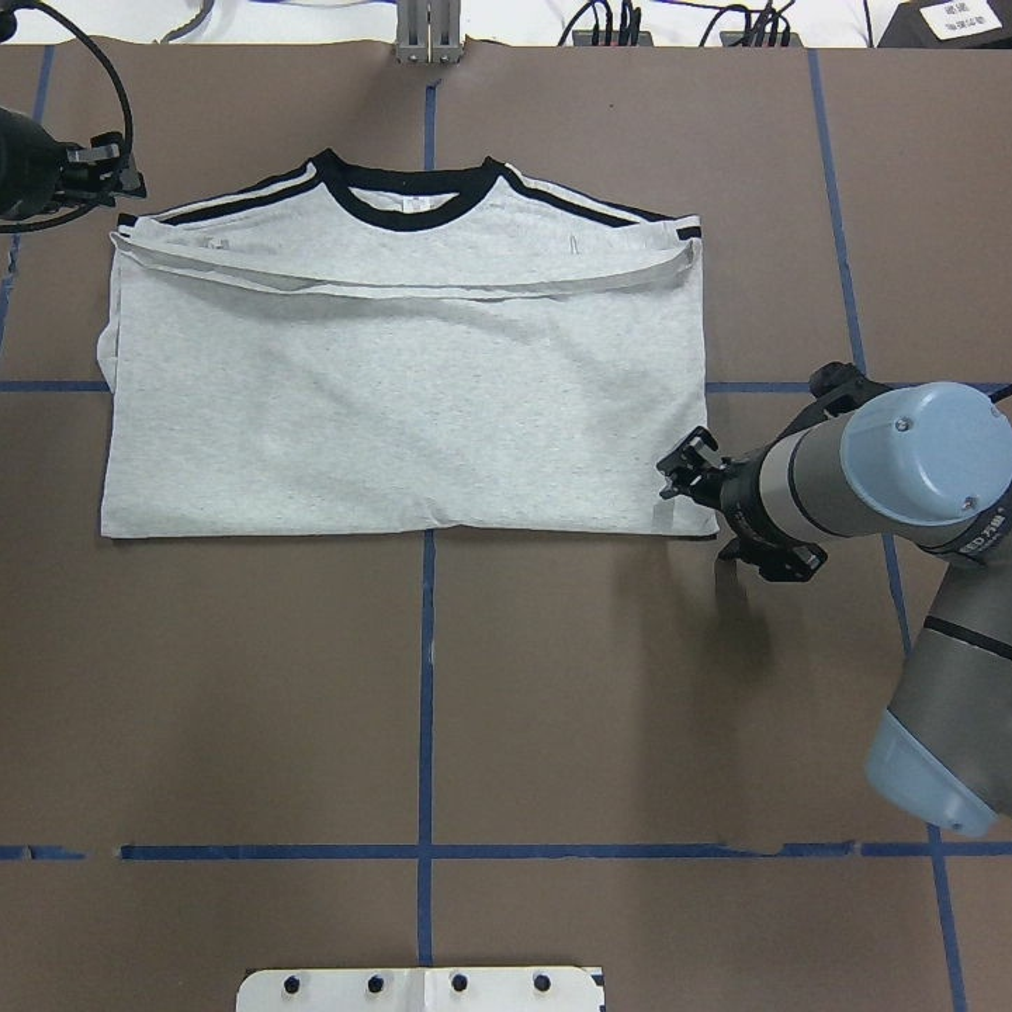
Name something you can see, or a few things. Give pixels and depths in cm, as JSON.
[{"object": "aluminium frame post", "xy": [429, 31], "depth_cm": 99.2}]
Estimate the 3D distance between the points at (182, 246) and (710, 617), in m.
0.58
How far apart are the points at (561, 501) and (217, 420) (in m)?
0.31
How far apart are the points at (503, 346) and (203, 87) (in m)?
0.44
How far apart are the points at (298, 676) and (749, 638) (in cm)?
37.6
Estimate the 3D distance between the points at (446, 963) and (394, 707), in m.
0.19
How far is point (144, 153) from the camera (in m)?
0.99
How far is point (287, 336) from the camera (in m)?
0.91
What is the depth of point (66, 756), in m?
0.78
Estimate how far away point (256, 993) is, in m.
0.71
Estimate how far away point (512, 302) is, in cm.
91.2
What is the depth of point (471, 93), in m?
1.02
